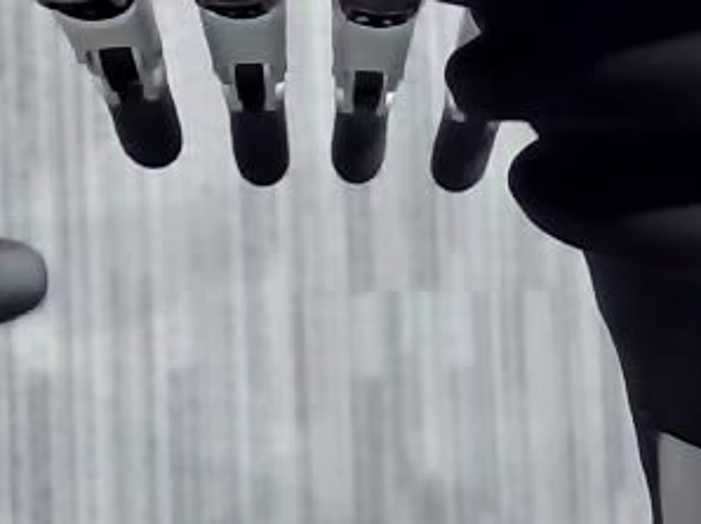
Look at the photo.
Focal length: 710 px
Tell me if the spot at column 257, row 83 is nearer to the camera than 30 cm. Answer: Yes.
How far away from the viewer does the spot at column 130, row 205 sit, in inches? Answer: Around 25.5 in.
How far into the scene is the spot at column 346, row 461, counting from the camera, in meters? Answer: Looks like 0.724 m.
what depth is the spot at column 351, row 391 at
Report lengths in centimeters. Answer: It's about 73.2 cm away.
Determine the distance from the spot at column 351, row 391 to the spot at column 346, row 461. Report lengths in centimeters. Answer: roughly 7.3 cm
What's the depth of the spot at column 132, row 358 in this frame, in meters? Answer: It's roughly 0.639 m from the lens.
